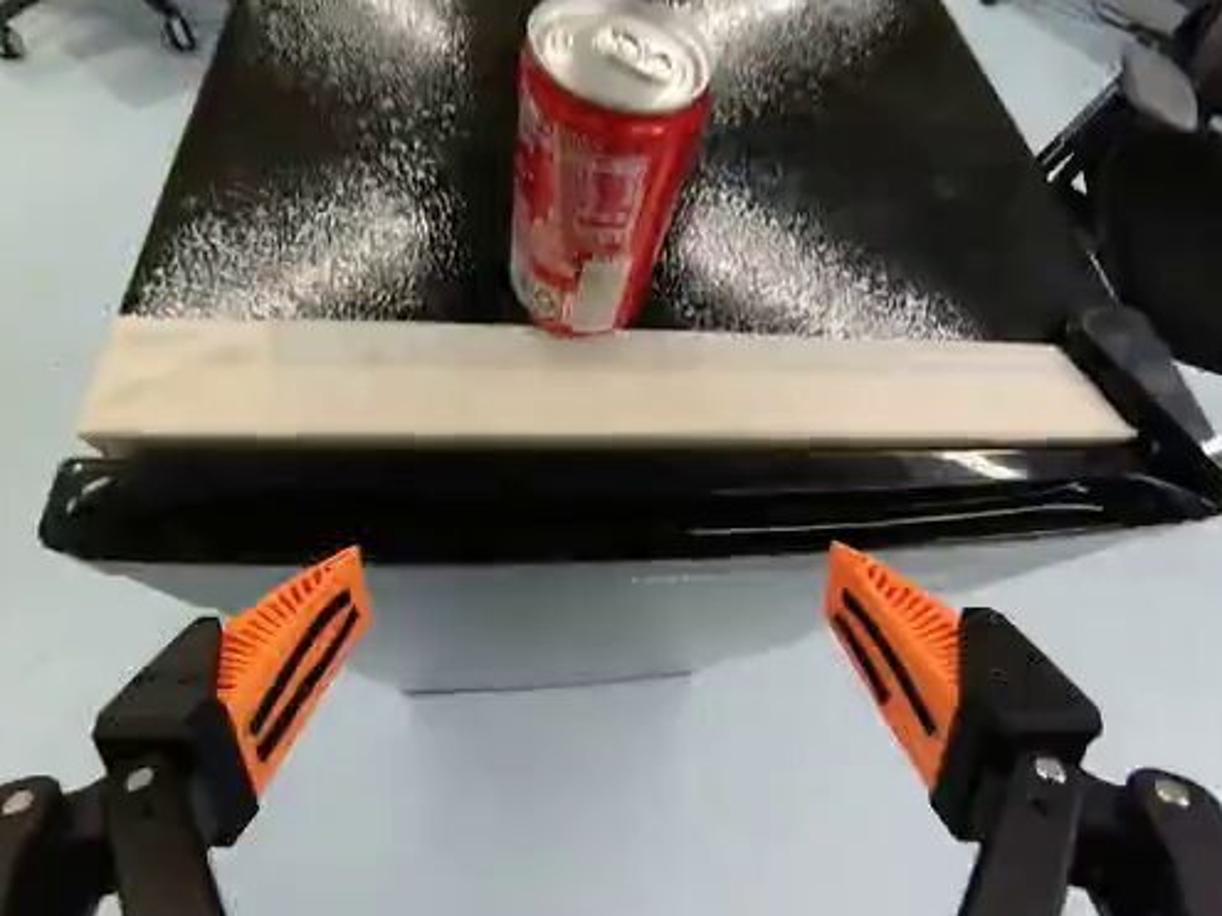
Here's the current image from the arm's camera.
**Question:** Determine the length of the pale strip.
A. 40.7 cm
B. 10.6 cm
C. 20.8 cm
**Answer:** A.

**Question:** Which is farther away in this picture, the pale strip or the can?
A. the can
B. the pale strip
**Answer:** B.

